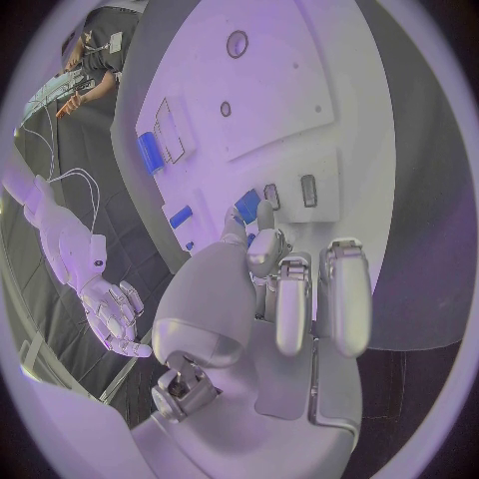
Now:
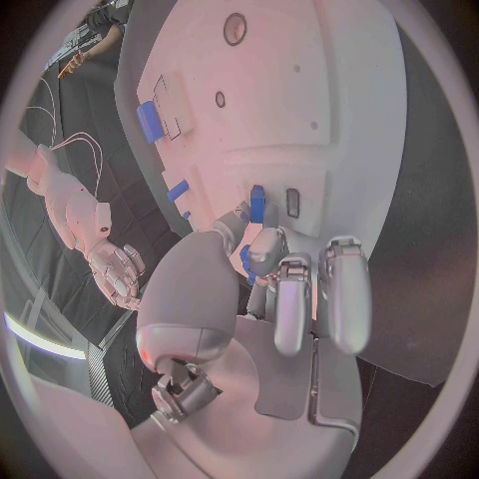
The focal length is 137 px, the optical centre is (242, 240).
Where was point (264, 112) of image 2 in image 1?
[271, 108]
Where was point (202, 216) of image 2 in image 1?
[206, 240]
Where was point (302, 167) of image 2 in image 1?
[313, 151]
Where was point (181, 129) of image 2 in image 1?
[185, 148]
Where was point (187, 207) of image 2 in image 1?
[189, 236]
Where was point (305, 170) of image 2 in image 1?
[316, 152]
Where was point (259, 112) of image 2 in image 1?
[266, 109]
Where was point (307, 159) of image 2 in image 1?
[316, 143]
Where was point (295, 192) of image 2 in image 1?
[310, 177]
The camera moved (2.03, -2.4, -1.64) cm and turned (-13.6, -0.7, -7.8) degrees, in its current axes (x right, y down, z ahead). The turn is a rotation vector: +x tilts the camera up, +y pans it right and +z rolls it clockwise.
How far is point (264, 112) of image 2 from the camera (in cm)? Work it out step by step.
Match in image 1: (271, 108)
Lens distortion: too large to triangulate
Depth by eye ≈ 8.4 cm
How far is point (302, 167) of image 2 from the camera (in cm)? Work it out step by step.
Match in image 1: (313, 151)
Lens distortion: too large to triangulate
Depth by eye ≈ 9.3 cm
